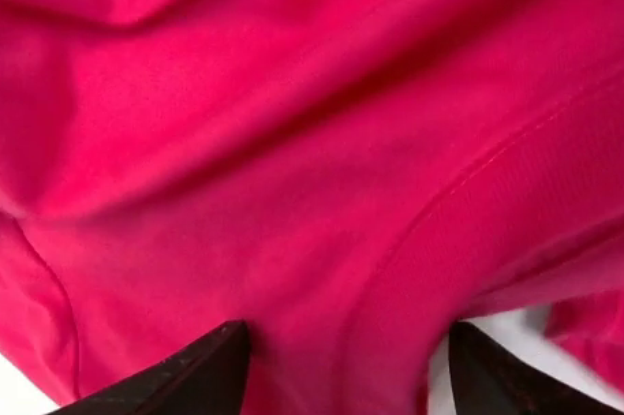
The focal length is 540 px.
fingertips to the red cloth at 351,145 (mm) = 56
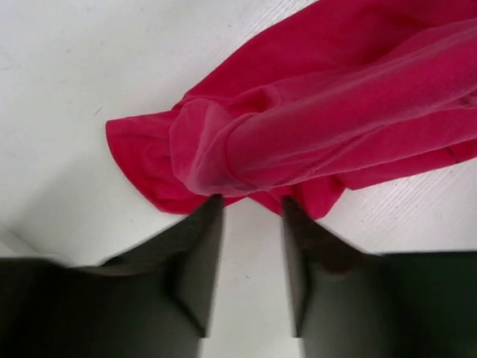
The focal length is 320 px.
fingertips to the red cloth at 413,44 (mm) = 230
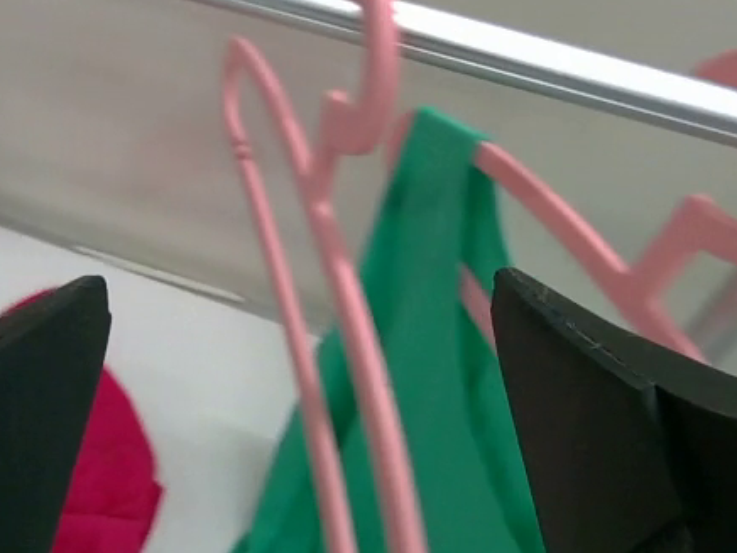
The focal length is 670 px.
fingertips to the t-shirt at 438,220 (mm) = 281
